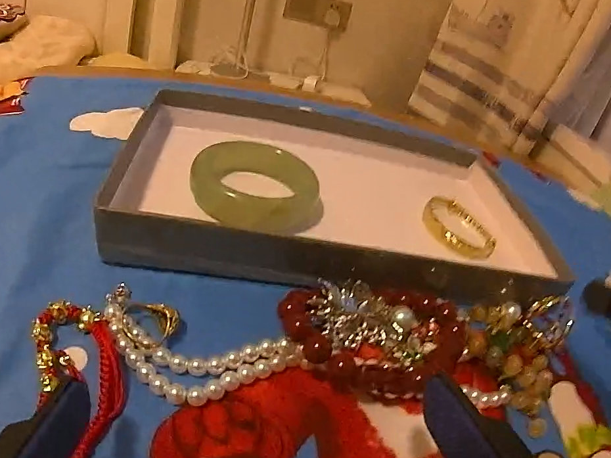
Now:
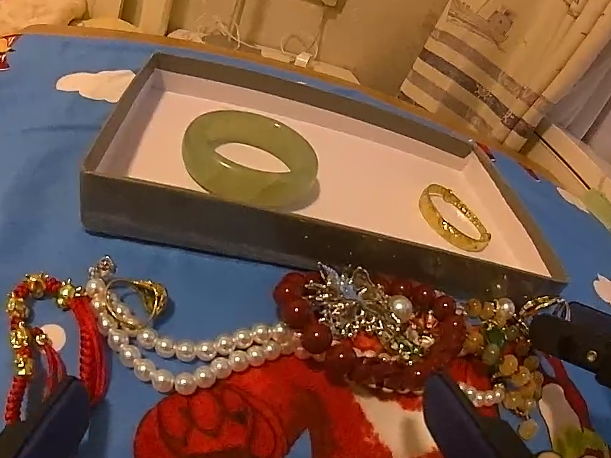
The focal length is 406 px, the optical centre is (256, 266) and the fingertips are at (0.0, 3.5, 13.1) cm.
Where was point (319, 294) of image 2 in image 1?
[321, 308]
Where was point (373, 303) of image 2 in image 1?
[374, 315]
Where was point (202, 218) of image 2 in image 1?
[211, 245]
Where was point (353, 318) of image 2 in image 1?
[355, 329]
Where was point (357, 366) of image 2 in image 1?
[357, 374]
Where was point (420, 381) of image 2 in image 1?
[421, 386]
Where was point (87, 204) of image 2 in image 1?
[102, 237]
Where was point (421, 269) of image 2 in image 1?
[424, 279]
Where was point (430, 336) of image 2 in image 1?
[431, 343]
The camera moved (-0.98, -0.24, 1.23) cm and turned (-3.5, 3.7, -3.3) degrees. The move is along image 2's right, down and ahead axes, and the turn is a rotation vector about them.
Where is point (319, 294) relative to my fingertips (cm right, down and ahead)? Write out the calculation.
Match in image 1: (321, 308)
Lens distortion: small
With the camera's turn undone = (321, 308) rotated by (3.5, -3.7, 3.3) degrees = (292, 286)
Parallax in x = 292 - 319 = -27 px
Pixels from centre = 292 - 256 = 36 px
Depth = (focal length · move right - pixels from centre · move ahead) / parallax = (406 · (-0.98) - 36 · 1.23) / (-27) = (-397.88 - 44.28) / (-27) = -442.16 / (-27) = 16.4 cm
Right of the camera = (x - centre x) · depth / focal length = (319 - 256) · 16.4 / 406 = 2.5 cm
Down from the camera = (y - centre y) · depth / focal length = (294 - 266) · 16.4 / 406 = 1.1 cm
From the fingertips = (right, down, depth) - fingertips = (2.5, 1.1, 16.4) - (0.0, 3.5, 13.1) = (2.5, -2.4, 3.3) cm
Is that point where the fingertips would close? no
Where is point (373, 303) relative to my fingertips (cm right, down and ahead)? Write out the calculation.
Match in image 1: (374, 315)
Lens distortion: small
With the camera's turn undone = (374, 315) rotated by (3.5, -3.7, 3.3) degrees = (343, 295)
Parallax in x = 343 - 373 = -30 px
Pixels from centre = 343 - 256 = 87 px
Depth = (focal length · move right - pixels from centre · move ahead) / parallax = (406 · (-0.98) - 87 · 1.23) / (-30) = (-397.88 - 107.01) / (-30) = -504.89 / (-30) = 16.8 cm
Right of the camera ≈ 5.0 cm
Down from the camera ≈ 1.6 cm
From the fingertips = (right, down, depth) - fingertips = (5.0, 1.6, 16.8) - (0.0, 3.5, 13.1) = (5.0, -1.9, 3.7) cm
Is that point where the fingertips would close? no
